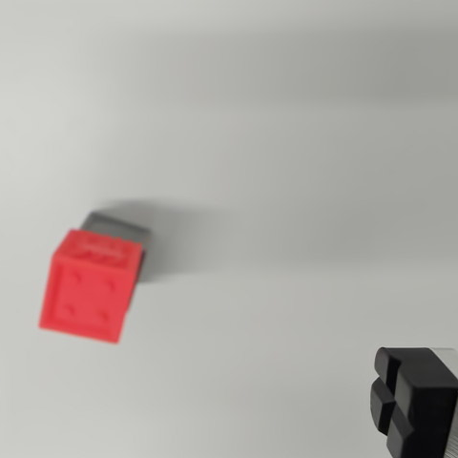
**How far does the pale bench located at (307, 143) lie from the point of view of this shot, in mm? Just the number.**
393

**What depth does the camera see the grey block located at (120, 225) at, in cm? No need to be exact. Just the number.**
41

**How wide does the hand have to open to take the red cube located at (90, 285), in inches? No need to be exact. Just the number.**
2

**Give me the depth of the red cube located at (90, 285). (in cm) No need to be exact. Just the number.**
32

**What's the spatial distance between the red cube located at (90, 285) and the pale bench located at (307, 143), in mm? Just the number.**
208

